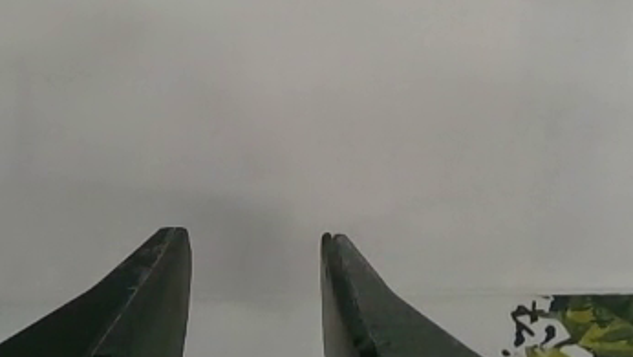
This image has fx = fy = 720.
depth from camera for the white cloth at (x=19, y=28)
Measure in cm.

18.8 cm.

How much do the fingers need to go left or right to get in line with the white cloth, in cm?

Left 6.4 cm.

